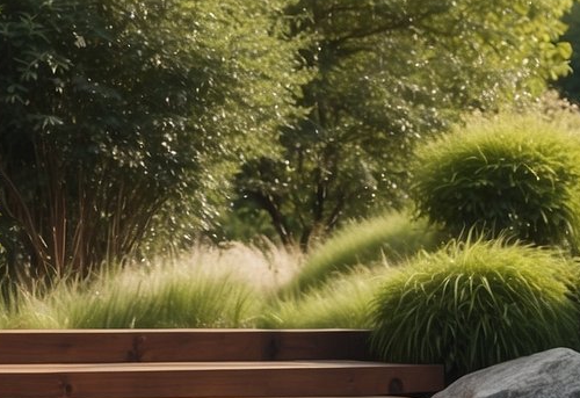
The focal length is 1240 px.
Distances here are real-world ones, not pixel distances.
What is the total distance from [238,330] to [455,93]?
10.7 metres

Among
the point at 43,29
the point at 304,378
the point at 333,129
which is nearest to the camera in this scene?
the point at 304,378

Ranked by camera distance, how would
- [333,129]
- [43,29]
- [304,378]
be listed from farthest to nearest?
[333,129], [43,29], [304,378]

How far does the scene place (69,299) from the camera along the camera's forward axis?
6.69 meters

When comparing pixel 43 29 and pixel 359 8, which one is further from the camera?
pixel 359 8

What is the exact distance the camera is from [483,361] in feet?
17.8

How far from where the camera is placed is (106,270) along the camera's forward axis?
8.49 m

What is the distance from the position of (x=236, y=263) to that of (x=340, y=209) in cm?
750

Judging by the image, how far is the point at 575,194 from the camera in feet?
21.6

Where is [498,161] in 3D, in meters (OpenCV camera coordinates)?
(1.11, -0.20, 6.68)

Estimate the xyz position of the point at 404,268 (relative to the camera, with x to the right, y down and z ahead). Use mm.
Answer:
(563, 344, 6108)

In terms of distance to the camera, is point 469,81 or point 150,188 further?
point 469,81

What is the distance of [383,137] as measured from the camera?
15.6 metres

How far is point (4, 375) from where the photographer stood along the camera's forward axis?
4.60 metres

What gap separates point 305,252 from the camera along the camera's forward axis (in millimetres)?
11066

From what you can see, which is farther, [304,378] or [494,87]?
[494,87]

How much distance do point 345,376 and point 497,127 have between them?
8.24ft

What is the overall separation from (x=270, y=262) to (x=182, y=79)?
1491 mm

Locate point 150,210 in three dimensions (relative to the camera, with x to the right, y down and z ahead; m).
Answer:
(-1.03, 0.09, 9.11)

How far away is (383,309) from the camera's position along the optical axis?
567 centimetres

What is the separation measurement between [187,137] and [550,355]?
4255 millimetres

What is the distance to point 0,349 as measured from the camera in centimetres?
518

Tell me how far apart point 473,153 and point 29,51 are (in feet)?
10.6
